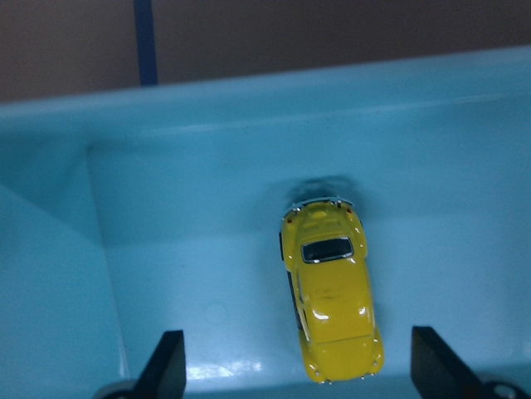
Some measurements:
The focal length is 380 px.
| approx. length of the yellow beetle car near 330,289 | 0.100 m. |
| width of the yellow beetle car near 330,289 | 0.042 m. |
